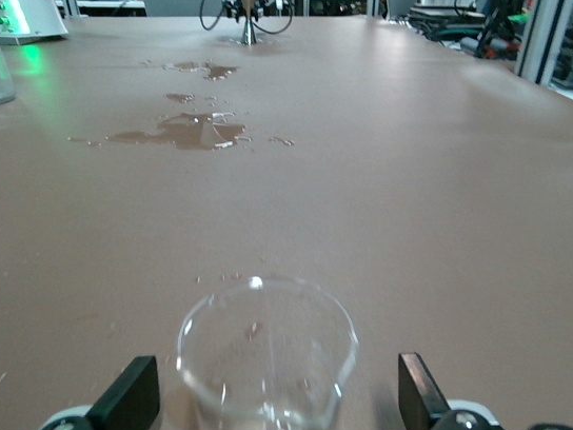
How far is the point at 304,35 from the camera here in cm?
111.0

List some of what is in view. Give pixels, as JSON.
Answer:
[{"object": "clear glass", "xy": [268, 362]}]

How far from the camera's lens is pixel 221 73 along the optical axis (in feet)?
2.258

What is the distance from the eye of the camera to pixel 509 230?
265mm

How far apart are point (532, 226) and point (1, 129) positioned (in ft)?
1.686

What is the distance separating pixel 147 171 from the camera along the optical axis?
1.151 feet

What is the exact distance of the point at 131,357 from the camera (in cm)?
18.3

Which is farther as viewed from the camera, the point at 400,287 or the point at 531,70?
the point at 531,70

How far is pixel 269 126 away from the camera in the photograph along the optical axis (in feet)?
1.466

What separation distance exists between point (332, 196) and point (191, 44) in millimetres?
787

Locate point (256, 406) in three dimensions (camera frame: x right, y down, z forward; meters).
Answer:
(-0.012, 0.075, 0.161)

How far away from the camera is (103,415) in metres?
0.116

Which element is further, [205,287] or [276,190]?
[276,190]

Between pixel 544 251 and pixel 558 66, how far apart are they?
22.68 inches

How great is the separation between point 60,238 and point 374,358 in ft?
0.681

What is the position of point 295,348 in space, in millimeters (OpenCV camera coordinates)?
(4, 60, 185)

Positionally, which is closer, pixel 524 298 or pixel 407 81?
pixel 524 298

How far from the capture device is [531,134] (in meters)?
0.422
